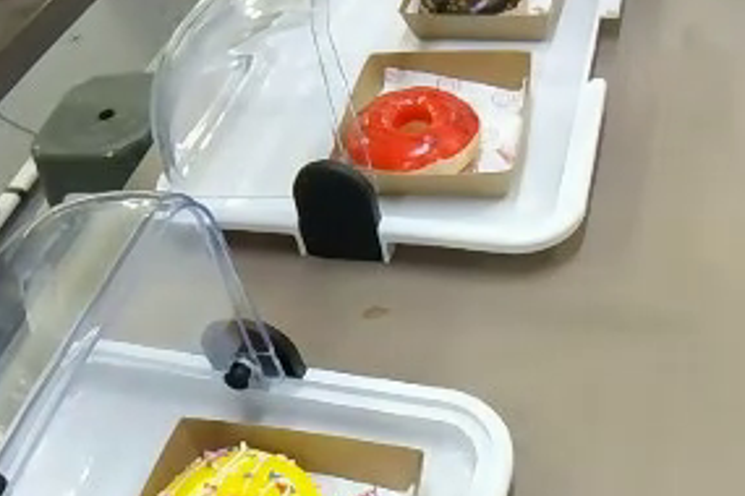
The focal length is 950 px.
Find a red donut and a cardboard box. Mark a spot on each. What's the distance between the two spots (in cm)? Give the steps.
Red donut: pixel (414, 131), depth ≈ 64.4 cm
Cardboard box: pixel (518, 27), depth ≈ 72.5 cm
Difference in the image plane ≈ 14.3 cm
Depth difference = 72.5 - 64.4 = 8.1 cm
Total distance = √(difference in the image plane² + depth difference²) = √(14.3² + 8.1²) = 16.4 cm
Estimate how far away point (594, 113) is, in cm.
63.7
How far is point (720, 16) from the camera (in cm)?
73.9
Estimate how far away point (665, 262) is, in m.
0.57
